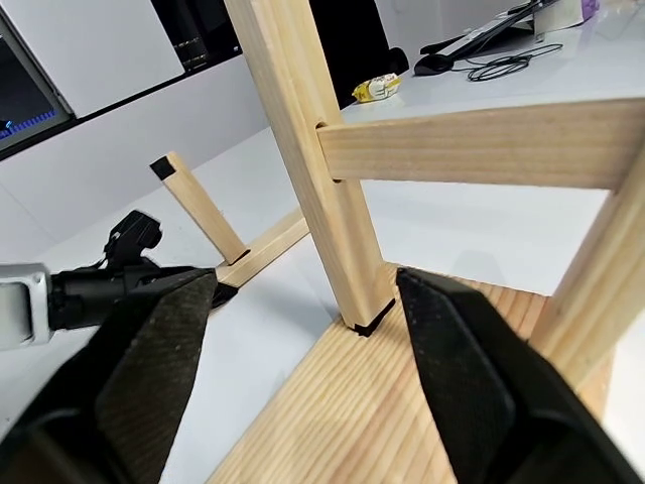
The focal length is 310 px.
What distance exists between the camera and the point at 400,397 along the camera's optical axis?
15.3 cm

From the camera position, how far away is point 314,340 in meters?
0.23

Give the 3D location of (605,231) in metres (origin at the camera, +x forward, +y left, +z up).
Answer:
(0.093, -0.089, 0.009)

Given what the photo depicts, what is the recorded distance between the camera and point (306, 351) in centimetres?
22.0

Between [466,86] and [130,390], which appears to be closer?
[130,390]

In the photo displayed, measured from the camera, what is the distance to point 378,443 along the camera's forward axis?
0.462 ft

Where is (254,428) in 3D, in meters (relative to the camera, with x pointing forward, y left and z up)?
(0.167, 0.032, -0.092)

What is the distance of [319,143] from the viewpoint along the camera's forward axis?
0.15 metres

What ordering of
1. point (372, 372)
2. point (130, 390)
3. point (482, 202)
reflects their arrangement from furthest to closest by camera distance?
1. point (482, 202)
2. point (372, 372)
3. point (130, 390)

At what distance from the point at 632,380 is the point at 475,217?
16.3cm

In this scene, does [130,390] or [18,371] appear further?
[18,371]

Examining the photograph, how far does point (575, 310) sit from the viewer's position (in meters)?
0.11

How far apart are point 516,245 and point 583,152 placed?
0.523 ft

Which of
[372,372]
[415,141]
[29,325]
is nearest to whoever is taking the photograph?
[415,141]

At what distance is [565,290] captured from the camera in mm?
110

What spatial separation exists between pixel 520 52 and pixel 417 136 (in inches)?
28.28

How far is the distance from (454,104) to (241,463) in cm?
59.2

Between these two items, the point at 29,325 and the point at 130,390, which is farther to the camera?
the point at 29,325

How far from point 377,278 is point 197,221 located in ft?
0.61

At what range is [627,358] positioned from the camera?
0.490ft

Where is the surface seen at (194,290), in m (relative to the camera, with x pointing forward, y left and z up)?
(0.087, 0.034, -0.009)

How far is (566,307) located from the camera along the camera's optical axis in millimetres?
108

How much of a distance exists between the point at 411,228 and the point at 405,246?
0.090 ft
